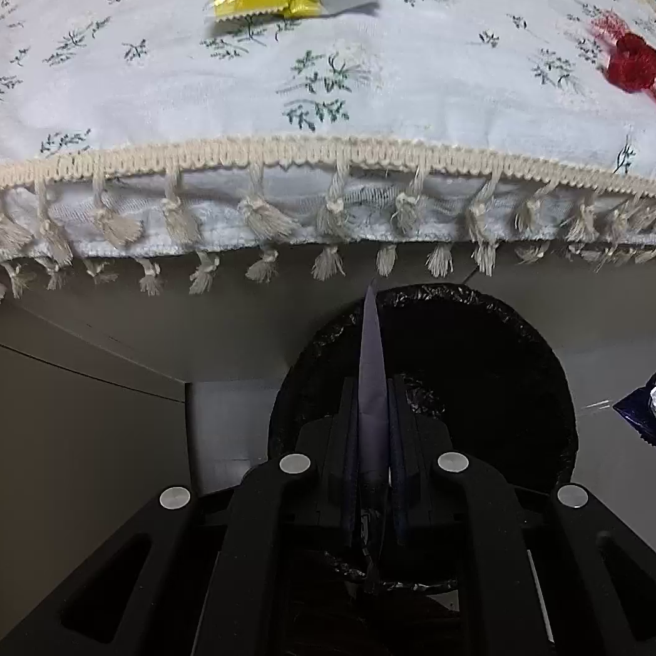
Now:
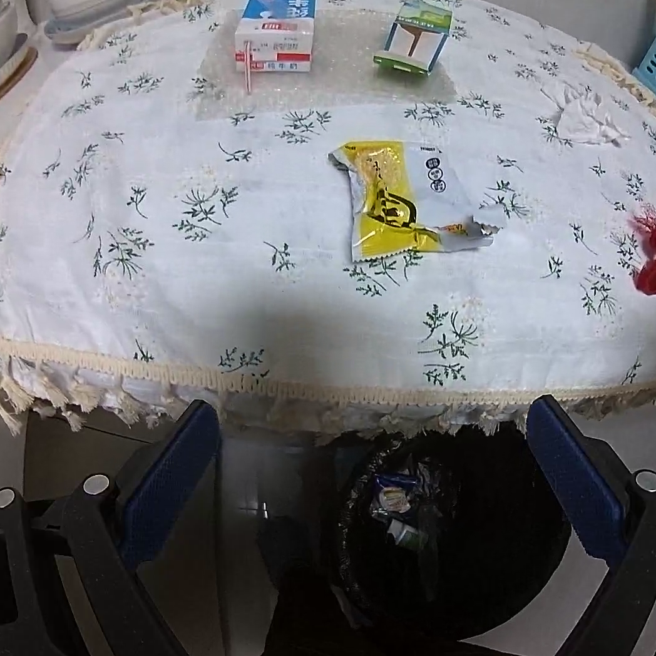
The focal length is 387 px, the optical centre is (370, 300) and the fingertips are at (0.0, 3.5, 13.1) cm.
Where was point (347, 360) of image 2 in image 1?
[181, 115]
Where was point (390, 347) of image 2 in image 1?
[240, 92]
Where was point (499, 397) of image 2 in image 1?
[415, 154]
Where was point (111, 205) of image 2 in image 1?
out of view
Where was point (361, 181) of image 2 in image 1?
out of view
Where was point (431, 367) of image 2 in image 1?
[294, 105]
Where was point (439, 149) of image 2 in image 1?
out of view
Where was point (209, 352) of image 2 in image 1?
[34, 145]
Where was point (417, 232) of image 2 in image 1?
out of view
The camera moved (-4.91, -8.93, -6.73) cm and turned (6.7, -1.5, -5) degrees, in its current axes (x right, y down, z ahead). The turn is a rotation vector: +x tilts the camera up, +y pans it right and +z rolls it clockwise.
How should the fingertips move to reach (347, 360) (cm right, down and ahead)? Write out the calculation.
Match in image 1: (181, 115)
Lens distortion: too large to triangulate
Depth ~ 19.4 cm
Right of the camera = (x - centre x) * depth / focal length = (347 - 370) * 19.4 / 387 = -1.2 cm
Down from the camera = (y - centre y) * depth / focal length = (360 - 300) * 19.4 / 387 = 3.0 cm
Offset = (right, down, depth) - fingertips = (-1.2, 3.0, 19.4) - (0.0, 3.5, 13.1) = (-1.2, -0.5, 6.3) cm
Between the fingers? no
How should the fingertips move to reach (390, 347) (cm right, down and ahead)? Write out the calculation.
Match in image 1: (240, 92)
Lens distortion: too large to triangulate
Depth ~ 20.0 cm
Right of the camera = (x - centre x) * depth / focal length = (390 - 370) * 20.0 / 387 = 1.0 cm
Down from the camera = (y - centre y) * depth / focal length = (347 - 300) * 20.0 / 387 = 2.4 cm
Offset = (right, down, depth) - fingertips = (1.0, 2.4, 20.0) - (0.0, 3.5, 13.1) = (1.0, -1.1, 6.9) cm
Between the fingers? no
